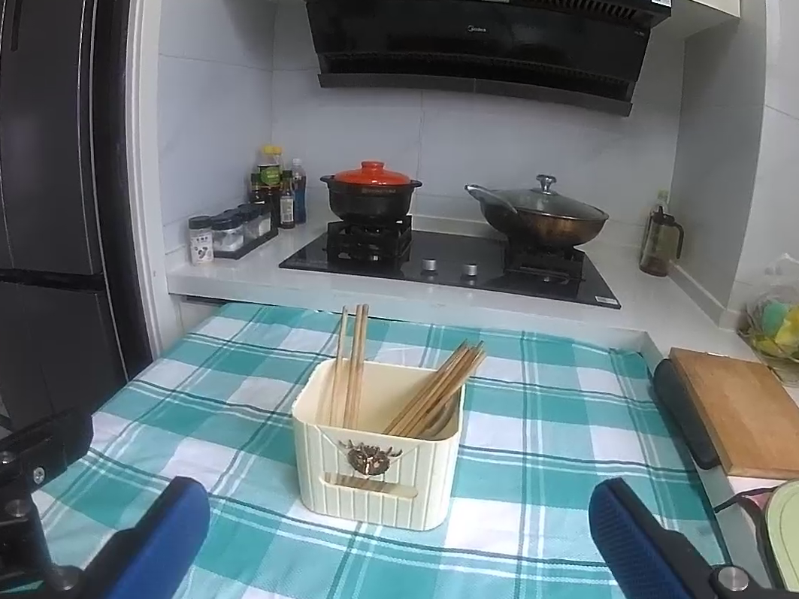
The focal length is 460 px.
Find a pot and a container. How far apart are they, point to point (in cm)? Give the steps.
Pot: pixel (540, 217), depth ≈ 91.7 cm
Container: pixel (357, 475), depth ≈ 43.0 cm
Difference in the image plane ≈ 51.8 cm
Depth difference = 91.7 − 43.0 = 48.7 cm
Total distance = √(difference in the image plane² + depth difference²) = √(51.8² + 48.7²) = 71.1 cm
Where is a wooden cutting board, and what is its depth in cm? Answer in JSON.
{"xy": [758, 428], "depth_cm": 48.2}
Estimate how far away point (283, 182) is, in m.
1.274
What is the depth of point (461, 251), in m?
1.171
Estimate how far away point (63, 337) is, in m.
1.040
